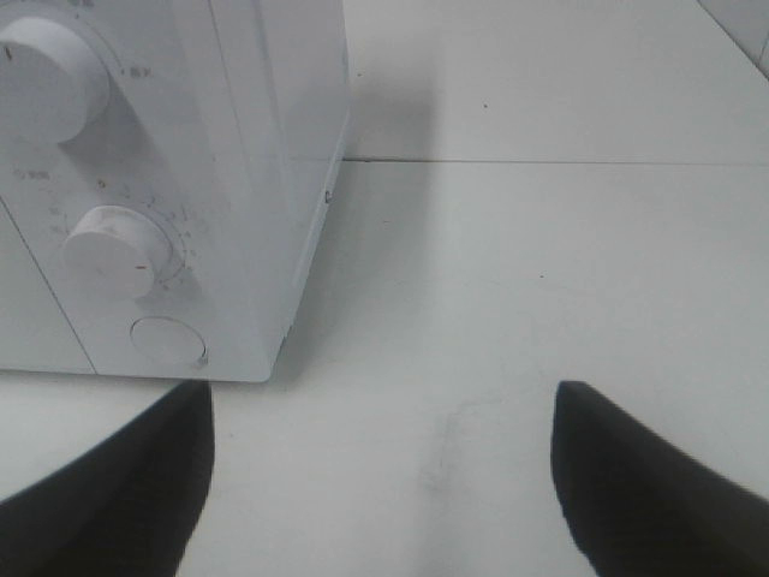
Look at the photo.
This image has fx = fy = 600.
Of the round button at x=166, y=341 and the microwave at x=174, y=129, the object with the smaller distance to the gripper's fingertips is the microwave.
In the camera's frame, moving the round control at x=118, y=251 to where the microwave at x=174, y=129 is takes 3 cm to the right, 4 cm up and 2 cm back.
